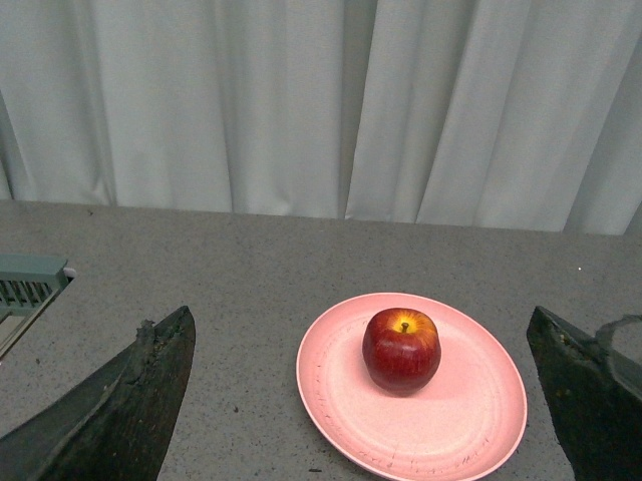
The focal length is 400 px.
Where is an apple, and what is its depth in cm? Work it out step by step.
Pixel: (399, 348)
Edges: (401, 308), (401, 395)
Size in pixels = 395 − 308 = 87 px
Actual size ≈ 8.3 cm
Distance = focal length × actual size ÷ size in pixels = 400 × 8.3 ÷ 87 = 38.2 cm
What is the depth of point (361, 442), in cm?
35.6
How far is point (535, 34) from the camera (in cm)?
54.6
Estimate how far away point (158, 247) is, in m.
0.61
